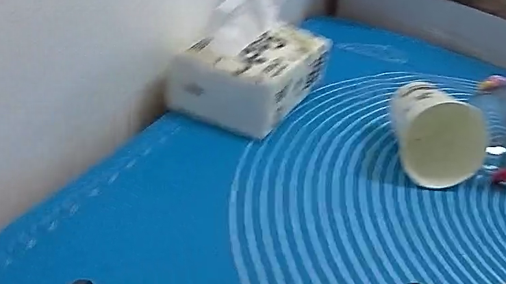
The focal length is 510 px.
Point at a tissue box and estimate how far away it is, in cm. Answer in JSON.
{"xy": [245, 92], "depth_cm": 37.2}
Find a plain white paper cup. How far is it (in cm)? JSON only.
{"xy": [439, 132], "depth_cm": 35.0}
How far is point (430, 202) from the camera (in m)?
0.352
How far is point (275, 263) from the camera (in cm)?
28.6
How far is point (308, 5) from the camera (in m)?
0.674
